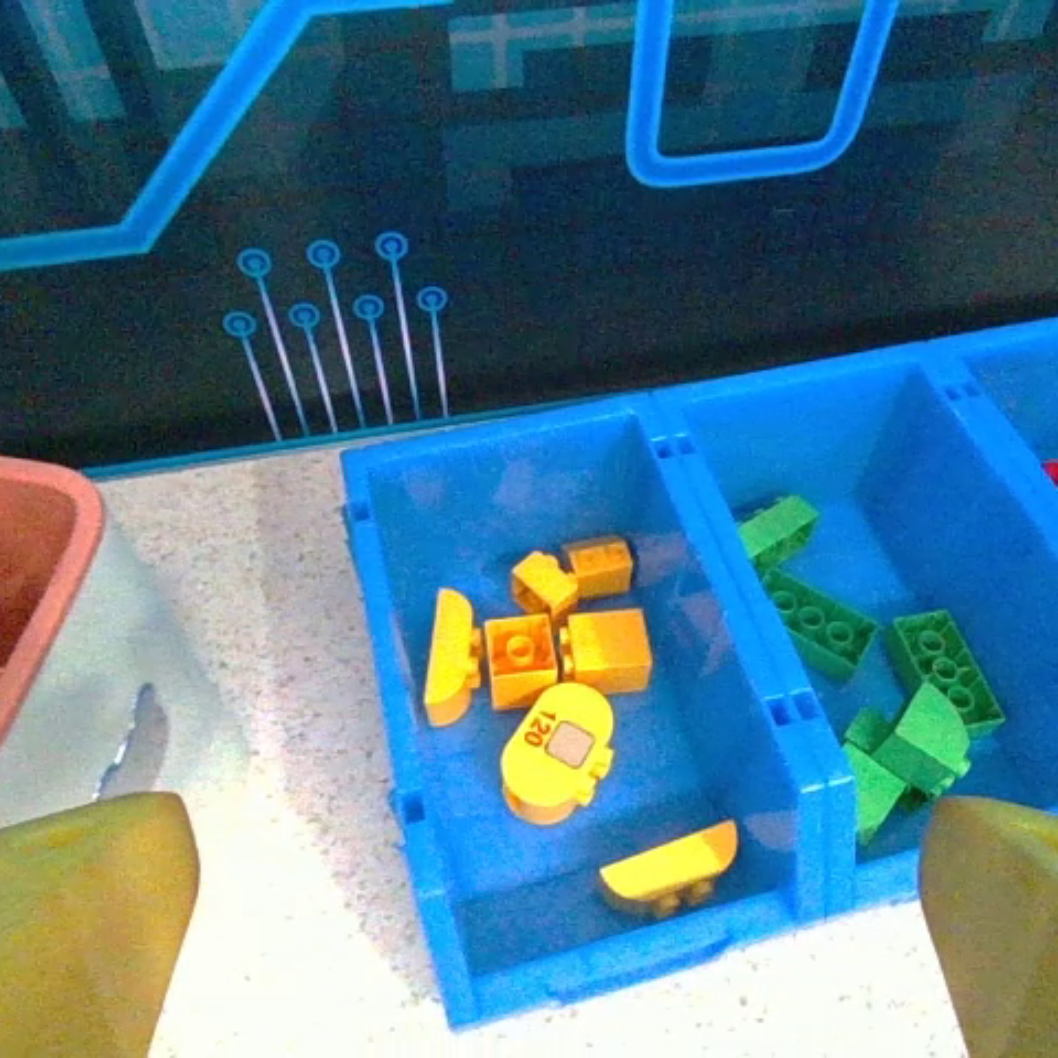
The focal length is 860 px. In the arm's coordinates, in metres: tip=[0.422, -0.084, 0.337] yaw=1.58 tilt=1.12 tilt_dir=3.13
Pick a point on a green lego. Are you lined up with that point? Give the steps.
Green lego: pixel (926, 649)
Spot straight below the gripper: below the image
Gap right in the image ≈ 0.208 m
Gap up in the image ≈ 0.194 m
Image right, in the arm's axes = (cos(yaw), sin(yaw)) = (cos(1.58), sin(1.58)) = (-0.009, 1.000)
Image up, in the arm's axes = (-sin(yaw), cos(yaw)) = (-1.000, -0.009)
Move = gap right · image right + gap up · image up = 0.208 · (-0.009, 1.000) + 0.194 · (-1.000, -0.009) = (-0.196, 0.206) m
New position = tip + move = (0.422, -0.084) + (-0.196, 0.206) = (0.226, 0.122) m
Distance to move = √((-0.196)² + 0.206²) = 0.284 m
Lined up (within 0.02 m)? 0.284 ≥ 0.02, so no
